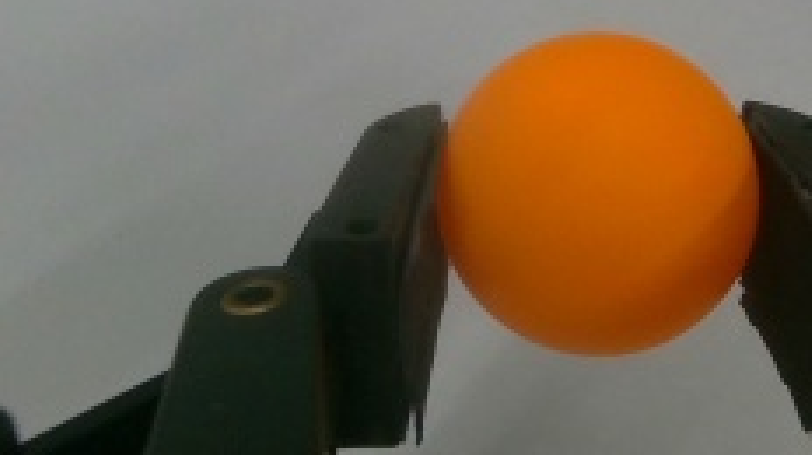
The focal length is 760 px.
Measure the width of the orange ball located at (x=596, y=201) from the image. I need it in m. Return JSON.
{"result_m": 0.034}
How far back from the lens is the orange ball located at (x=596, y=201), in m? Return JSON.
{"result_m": 0.069}
